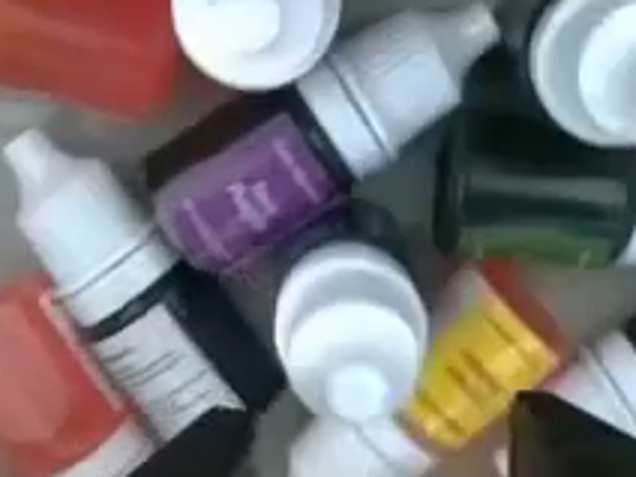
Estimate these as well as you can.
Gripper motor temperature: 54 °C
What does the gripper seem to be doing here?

It seems to be reaching in to pick an item from the pile.

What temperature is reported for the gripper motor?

54 °C

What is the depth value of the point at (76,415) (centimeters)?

Depth: 13.0 cm.

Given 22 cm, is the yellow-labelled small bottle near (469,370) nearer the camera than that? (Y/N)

Y

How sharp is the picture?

Rather blurry

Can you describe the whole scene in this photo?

Many small bottles with white caps lie jumbled together, seen from close above. Their bodies and labels come in several colours, including red, purple, yellow, white and dark green. Dark gripper tips show at the bottom edge.

